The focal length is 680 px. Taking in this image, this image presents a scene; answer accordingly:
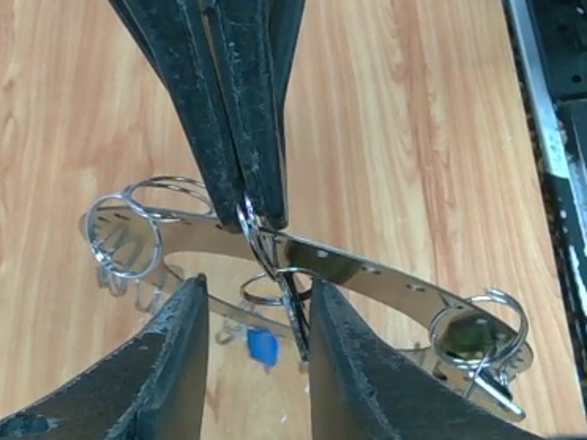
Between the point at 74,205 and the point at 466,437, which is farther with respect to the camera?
the point at 74,205

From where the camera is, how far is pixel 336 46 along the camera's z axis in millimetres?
484

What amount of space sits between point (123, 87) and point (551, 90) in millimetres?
296

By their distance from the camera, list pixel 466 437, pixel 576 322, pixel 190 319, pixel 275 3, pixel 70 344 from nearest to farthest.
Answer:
pixel 466 437 < pixel 190 319 < pixel 275 3 < pixel 576 322 < pixel 70 344

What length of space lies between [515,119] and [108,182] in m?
0.274

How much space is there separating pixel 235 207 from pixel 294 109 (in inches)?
13.52

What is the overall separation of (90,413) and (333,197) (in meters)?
0.365

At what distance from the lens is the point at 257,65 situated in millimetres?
122

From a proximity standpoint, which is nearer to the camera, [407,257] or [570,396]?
[570,396]

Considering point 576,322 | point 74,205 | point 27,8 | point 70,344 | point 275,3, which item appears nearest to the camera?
point 275,3

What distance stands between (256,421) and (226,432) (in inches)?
0.72

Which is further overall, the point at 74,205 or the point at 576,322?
the point at 74,205

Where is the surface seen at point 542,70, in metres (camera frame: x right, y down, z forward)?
(0.162, -0.098, 0.452)

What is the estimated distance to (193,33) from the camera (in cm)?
11.9

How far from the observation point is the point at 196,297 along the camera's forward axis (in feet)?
0.424

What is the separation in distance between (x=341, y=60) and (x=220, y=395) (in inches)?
9.48

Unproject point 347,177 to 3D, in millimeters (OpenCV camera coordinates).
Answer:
(34, -27, 442)

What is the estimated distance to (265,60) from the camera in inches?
4.83

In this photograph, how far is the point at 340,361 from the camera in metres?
0.099

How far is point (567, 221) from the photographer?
0.410 m

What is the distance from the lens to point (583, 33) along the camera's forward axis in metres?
0.443

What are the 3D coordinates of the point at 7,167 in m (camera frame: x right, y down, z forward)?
(-0.208, -0.038, 0.485)

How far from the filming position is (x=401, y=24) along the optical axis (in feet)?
1.587
